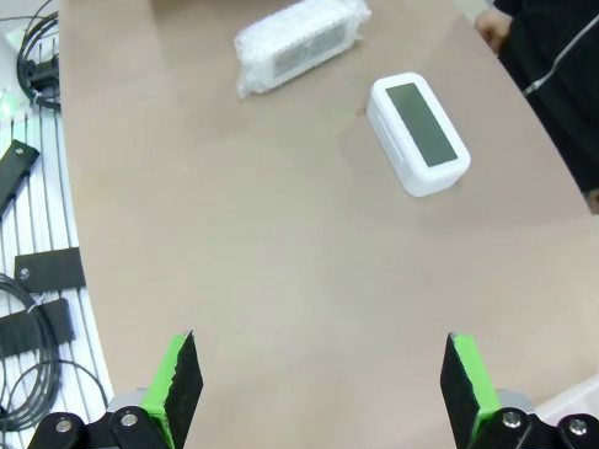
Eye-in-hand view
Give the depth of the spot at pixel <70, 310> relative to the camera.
Approx. 0.556m.
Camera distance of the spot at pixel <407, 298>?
Approx. 0.446m.
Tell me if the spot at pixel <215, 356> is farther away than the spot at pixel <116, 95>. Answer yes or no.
No.
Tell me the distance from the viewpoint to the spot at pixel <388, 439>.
Approx. 0.394m.
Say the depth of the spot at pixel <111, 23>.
Approx. 0.566m.
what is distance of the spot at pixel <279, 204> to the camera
Approx. 0.476m.
